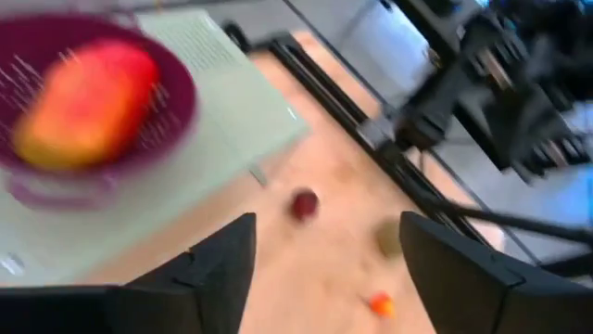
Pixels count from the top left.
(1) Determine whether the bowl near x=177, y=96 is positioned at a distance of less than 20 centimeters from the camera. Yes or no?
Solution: no
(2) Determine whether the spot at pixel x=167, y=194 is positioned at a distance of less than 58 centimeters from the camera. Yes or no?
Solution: yes
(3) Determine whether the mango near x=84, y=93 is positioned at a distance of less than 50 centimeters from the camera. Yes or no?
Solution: yes
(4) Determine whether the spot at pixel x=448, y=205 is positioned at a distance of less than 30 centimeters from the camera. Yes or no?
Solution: no
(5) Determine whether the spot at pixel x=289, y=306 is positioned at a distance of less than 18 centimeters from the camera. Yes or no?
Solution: no
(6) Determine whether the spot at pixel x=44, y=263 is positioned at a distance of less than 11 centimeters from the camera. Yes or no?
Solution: no
